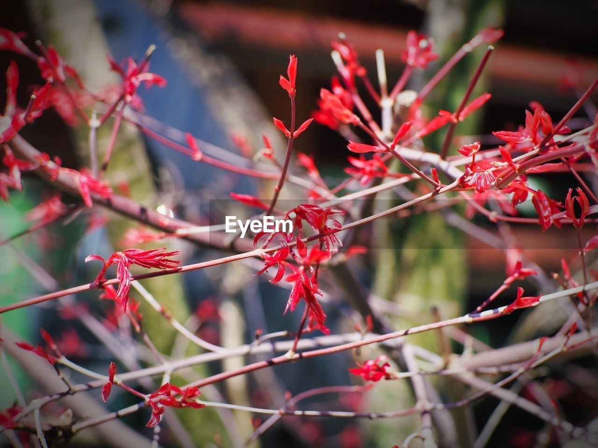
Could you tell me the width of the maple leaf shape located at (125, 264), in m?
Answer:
0.022 m
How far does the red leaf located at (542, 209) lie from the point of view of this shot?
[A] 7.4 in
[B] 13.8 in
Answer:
A
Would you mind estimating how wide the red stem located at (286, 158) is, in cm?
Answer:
0.2 cm
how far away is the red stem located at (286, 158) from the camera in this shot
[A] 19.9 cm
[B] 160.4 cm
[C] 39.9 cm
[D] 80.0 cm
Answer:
A
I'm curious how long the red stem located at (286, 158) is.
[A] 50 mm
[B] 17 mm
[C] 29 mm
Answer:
A
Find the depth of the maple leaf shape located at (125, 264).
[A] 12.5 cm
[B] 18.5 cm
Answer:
B
